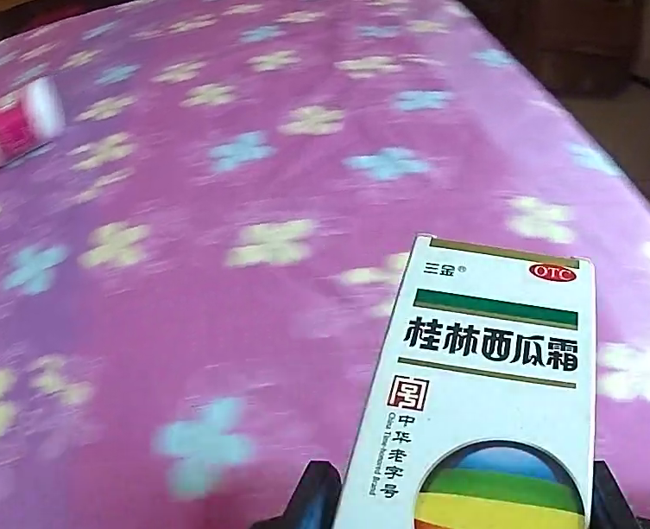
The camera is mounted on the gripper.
Operator: Report the point-to-point distance between pixel <311, 95> and pixel <626, 37>. Answer in cm. Just the number.
Robot: 129.4
Operator: In this picture, how far from the camera is pixel <626, 37>, in cm? Just the number.
Robot: 122.9
Operator: Please identify which of pixel <432, 460> and pixel <636, 5> is nearest the camera.
Robot: pixel <432, 460>
Operator: What's the camera depth reading for pixel <311, 95>, in cm? Just the number.
Robot: 38.7
Operator: Pixel <322, 236> or pixel <485, 251>, which one's closer?
Robot: pixel <485, 251>
Operator: what depth is pixel <51, 74> at
Answer in cm. Just the number.
Robot: 47.5
